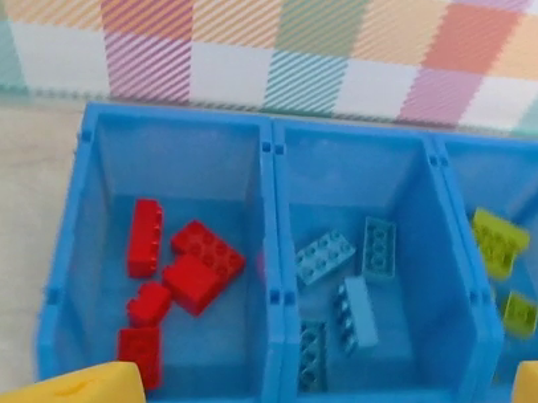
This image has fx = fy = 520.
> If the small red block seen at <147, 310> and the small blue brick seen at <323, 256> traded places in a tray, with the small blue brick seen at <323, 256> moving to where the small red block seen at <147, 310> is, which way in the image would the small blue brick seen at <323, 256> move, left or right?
left
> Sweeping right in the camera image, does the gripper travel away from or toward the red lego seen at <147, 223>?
away from
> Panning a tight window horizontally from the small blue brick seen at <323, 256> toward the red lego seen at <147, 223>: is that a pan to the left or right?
left
